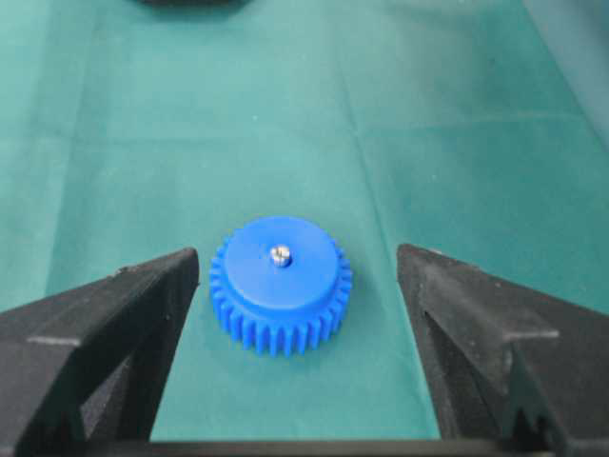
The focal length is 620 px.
Estimate, in the real 3D scene, the distance from the shaft @ 281,253 to the spot at 186,376. I need it in metres. A rough figure will do. Reply in plain English.
=> Somewhere around 0.10m.
camera to the spot at 490,214 distance pls
I need it in metres. A rough figure will do. Reply in plain English.
=> About 0.49m.
What distance is the spot at 397,156 from the camera at (metres)? A rough figure will do. Reply in plain English.
=> Roughly 0.52m.
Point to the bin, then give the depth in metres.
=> The camera can't see the bin from here.
